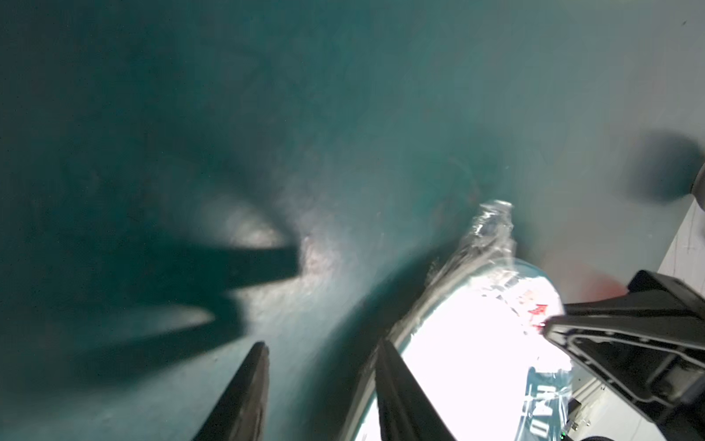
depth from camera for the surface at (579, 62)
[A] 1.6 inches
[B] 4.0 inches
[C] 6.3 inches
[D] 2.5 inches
[C]
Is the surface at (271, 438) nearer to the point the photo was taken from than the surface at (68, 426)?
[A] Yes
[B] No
[B]
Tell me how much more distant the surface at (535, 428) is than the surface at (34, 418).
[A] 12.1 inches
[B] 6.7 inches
[B]
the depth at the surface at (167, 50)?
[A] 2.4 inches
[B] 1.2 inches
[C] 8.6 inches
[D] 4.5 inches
[A]
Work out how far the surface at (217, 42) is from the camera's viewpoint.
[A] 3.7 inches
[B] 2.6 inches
[B]
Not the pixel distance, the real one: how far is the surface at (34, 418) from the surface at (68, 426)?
0.3 inches
